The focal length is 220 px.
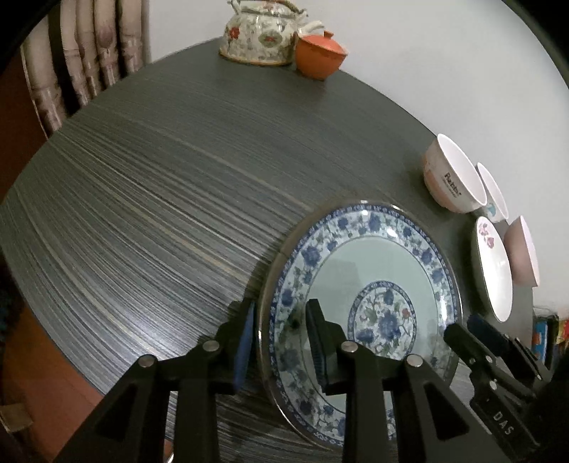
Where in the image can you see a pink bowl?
(523, 249)

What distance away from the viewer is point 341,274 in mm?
145

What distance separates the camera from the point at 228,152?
18.0 cm

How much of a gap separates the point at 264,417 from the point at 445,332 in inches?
5.99

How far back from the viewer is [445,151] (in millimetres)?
230

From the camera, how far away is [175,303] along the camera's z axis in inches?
5.03

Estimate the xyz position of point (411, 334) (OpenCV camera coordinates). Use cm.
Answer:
(10.6, 7.2, 14.6)

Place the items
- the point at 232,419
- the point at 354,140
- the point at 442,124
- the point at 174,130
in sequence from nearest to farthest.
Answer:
1. the point at 232,419
2. the point at 174,130
3. the point at 354,140
4. the point at 442,124

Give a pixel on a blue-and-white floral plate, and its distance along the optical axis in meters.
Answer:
[373, 271], 0.155 meters

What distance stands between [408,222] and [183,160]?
0.202 meters

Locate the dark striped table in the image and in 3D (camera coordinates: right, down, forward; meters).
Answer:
(160,196), at (-0.095, -0.038, 0.150)

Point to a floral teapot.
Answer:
[261, 36]

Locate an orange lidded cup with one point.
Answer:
(320, 53)

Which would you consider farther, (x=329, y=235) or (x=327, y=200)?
(x=327, y=200)

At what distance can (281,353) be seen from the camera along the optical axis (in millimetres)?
109

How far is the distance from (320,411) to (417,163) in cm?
32.1

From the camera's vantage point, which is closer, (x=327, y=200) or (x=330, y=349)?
(x=330, y=349)

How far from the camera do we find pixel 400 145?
26.4 centimetres

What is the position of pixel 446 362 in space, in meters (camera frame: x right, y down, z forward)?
(0.150, 0.105, 0.135)

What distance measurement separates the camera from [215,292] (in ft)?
0.452

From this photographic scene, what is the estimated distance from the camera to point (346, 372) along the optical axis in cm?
6.7

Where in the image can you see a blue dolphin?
[493, 192]

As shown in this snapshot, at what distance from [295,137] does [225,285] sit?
16.2 cm
